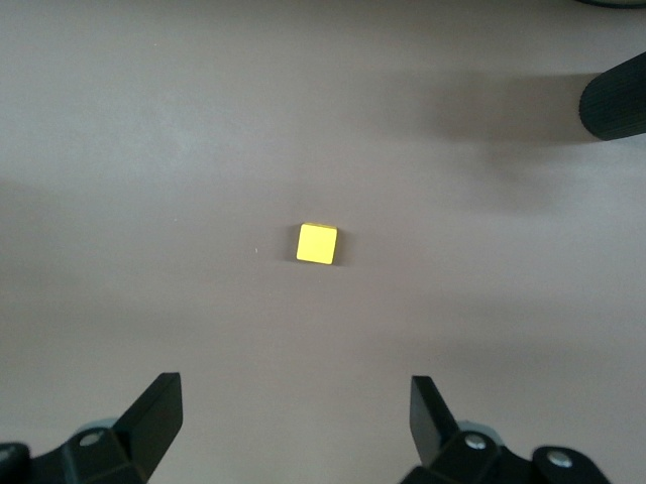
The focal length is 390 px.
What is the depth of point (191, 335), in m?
0.610
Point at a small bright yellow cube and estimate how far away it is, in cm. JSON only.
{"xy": [317, 241], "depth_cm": 54.0}
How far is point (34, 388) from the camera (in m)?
0.626
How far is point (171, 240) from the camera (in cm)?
59.5
